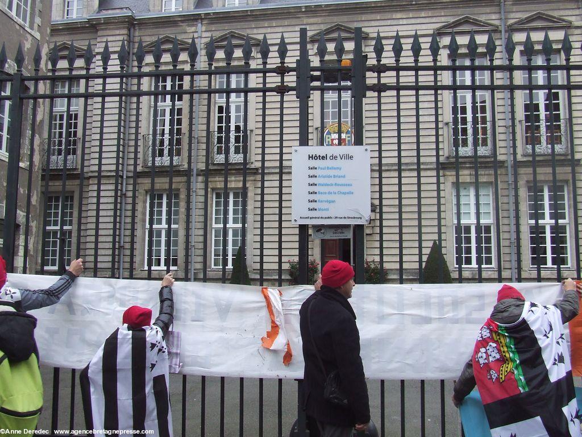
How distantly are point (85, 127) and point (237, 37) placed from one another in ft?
45.8

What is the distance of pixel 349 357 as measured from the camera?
2.83 m

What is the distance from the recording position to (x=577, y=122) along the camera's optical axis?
13266 mm

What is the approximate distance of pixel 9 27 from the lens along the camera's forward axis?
11.3 metres

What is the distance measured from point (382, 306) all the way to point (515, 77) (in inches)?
532

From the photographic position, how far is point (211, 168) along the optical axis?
17.6m

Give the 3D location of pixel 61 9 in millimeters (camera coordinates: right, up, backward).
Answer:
(-9831, 8932, -19984)

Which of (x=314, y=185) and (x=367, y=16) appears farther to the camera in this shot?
(x=367, y=16)

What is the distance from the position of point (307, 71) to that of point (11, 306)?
2.76 metres

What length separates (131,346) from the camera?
9.90ft

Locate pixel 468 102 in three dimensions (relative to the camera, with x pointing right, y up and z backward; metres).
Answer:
(5.72, 3.75, -15.09)

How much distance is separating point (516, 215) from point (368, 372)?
174 cm

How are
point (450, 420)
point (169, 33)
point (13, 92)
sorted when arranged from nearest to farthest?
point (13, 92)
point (450, 420)
point (169, 33)

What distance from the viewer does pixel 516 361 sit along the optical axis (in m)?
2.97

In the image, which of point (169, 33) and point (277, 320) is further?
point (169, 33)

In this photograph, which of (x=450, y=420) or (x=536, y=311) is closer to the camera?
(x=536, y=311)

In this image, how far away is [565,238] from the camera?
13844 millimetres

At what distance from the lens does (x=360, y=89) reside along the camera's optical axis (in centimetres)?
383

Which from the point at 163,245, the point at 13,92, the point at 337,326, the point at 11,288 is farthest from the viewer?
the point at 163,245

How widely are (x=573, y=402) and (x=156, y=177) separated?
15140mm

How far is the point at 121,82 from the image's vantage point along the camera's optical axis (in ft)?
14.7

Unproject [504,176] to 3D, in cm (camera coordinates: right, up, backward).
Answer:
(698, 136, -1525)

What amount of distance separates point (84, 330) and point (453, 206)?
13192 millimetres
